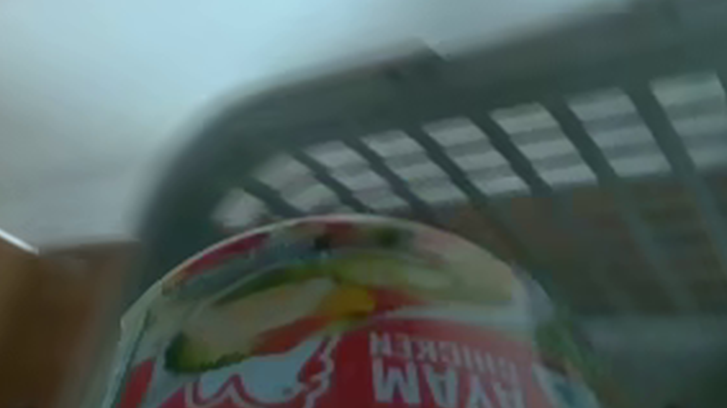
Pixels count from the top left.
Q: The surface at (155, 91) is how far from the camera (meters)?
A: 0.646
Q: The surface at (204, 393) is how far from the camera (meters)?
A: 0.068
Q: The surface at (694, 91) is how far from the camera (meters)?
A: 0.350
